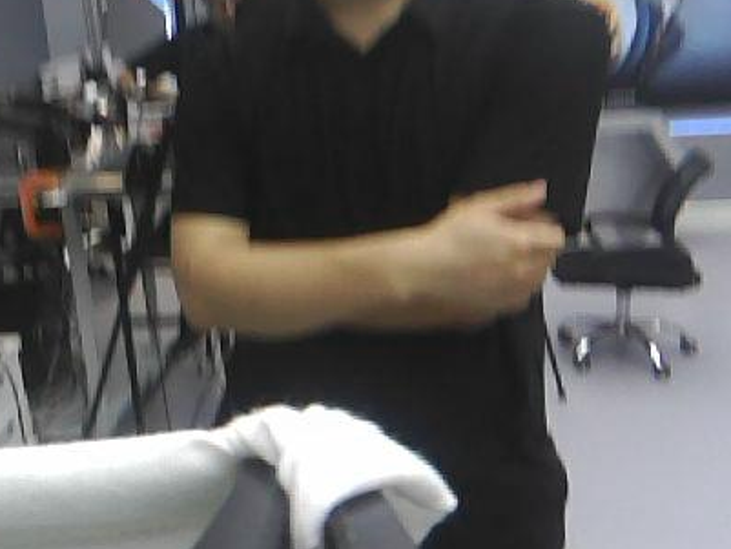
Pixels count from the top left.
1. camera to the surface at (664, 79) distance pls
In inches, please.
roughly 171.2in
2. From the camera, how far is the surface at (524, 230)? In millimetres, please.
roughly 640mm
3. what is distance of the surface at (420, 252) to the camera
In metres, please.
roughly 0.655m
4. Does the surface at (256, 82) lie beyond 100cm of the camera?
no
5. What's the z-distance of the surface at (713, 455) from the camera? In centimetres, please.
roughly 298.3cm
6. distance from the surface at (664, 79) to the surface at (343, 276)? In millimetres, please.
roughly 4034mm
